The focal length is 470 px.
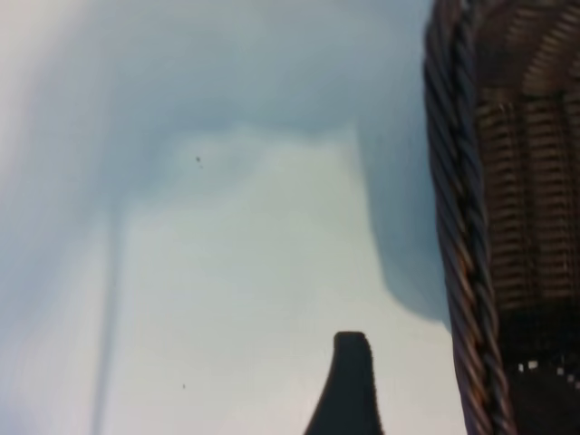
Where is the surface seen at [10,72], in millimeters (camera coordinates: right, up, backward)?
(-153, 71, -254)

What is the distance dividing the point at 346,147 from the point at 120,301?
0.500 ft

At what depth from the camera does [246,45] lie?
0.845 feet

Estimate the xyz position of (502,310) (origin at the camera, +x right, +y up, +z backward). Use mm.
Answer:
(123, -62, -280)

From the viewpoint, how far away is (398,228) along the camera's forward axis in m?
0.273

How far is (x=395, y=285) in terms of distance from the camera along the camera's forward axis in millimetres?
276

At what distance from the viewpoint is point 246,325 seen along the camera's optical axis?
10.56 inches

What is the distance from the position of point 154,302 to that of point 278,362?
0.078 meters

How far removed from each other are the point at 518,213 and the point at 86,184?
248mm

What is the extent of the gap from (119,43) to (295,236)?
0.474 feet

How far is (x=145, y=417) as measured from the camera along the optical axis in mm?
265

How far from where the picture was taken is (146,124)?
0.846 ft

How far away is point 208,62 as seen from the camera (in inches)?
10.15

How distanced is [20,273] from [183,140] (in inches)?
4.48

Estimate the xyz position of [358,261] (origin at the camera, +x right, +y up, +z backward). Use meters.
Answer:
(0.036, -0.032, -0.271)

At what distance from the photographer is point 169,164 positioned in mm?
259

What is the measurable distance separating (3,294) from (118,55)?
0.144 m

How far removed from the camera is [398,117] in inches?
10.41
